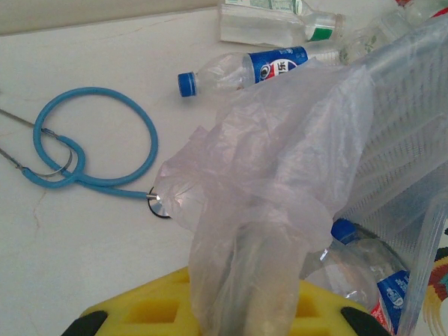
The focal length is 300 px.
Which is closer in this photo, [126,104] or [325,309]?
[325,309]

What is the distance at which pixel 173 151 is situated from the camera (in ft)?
1.252

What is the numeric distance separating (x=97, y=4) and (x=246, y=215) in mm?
505

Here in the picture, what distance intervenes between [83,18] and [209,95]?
0.809 feet

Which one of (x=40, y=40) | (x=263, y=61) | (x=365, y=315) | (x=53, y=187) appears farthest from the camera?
(x=40, y=40)

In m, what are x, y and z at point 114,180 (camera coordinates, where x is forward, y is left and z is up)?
(0.351, 0.132, -0.014)

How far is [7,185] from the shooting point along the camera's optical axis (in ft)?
1.124

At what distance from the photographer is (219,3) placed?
1.387 ft

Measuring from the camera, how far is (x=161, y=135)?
15.28 inches

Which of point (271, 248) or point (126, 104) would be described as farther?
point (126, 104)

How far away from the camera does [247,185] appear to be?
74 mm

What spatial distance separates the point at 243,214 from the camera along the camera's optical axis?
0.069m

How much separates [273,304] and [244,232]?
0.016 metres

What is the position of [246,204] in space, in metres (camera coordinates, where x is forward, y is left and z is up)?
(0.071, -0.005, -0.009)

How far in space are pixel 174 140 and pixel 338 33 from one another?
29.8cm

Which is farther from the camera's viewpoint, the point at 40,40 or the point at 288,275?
the point at 40,40

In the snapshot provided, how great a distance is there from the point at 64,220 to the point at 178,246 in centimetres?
13.5

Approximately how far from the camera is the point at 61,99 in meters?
0.387

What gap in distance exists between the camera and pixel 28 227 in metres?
0.327

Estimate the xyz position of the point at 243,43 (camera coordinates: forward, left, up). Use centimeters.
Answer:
(45.7, -3.1, 19.4)

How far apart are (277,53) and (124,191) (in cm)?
26.2

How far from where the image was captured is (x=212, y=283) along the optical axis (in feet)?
0.207

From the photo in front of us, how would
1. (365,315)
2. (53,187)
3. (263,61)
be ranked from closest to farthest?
1. (365,315)
2. (53,187)
3. (263,61)
